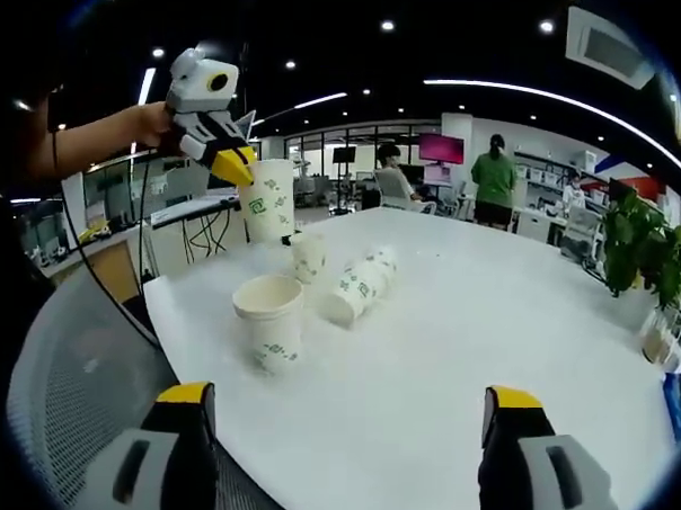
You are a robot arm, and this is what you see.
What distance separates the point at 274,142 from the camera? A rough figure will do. 491 cm
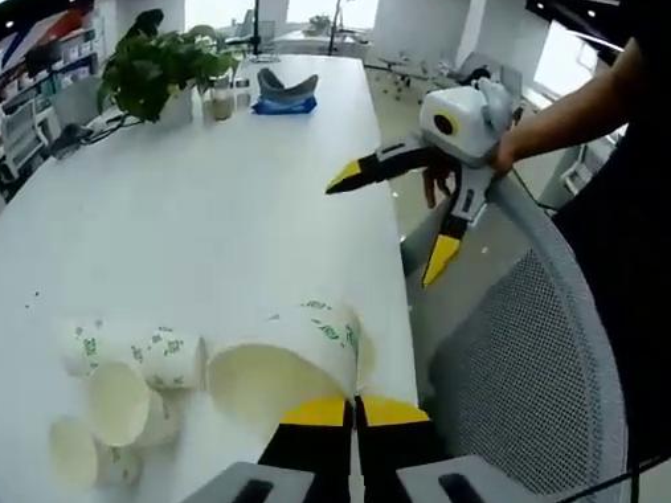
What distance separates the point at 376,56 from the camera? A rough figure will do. 383 cm
